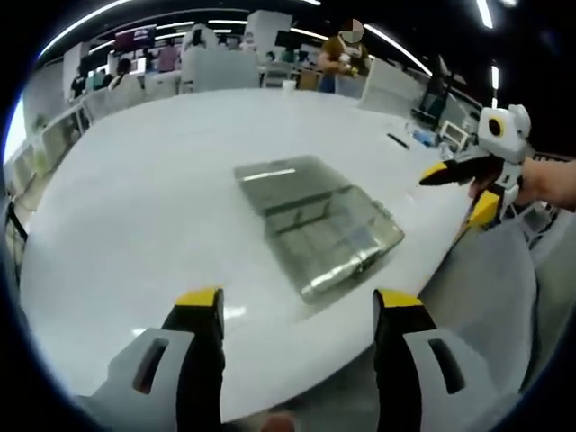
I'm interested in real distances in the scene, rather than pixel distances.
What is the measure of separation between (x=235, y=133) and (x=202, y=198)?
0.256m

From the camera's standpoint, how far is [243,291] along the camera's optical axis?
0.643 ft

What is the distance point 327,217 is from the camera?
0.300 m

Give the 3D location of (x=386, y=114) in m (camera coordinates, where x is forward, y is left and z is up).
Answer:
(1.161, -0.662, 0.692)

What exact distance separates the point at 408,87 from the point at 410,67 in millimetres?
4657

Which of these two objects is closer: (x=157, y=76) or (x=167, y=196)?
(x=167, y=196)

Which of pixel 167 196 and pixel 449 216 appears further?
pixel 449 216

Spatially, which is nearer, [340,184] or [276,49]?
[340,184]

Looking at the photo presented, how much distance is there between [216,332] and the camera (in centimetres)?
7.0

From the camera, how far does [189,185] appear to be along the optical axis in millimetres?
297

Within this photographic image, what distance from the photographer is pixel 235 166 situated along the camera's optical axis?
0.356 meters

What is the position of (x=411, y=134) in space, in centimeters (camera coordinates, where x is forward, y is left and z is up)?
(87.7, -65.4, 42.4)

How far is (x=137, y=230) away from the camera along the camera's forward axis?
0.211m

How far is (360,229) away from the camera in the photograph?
0.293 meters

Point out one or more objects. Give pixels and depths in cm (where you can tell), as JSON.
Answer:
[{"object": "table", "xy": [136, 197], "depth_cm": 25.2}, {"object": "open clear box", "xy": [319, 230]}]

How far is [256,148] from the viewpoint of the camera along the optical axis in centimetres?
41.9

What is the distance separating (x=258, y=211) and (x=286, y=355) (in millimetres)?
171

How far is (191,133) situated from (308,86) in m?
4.220
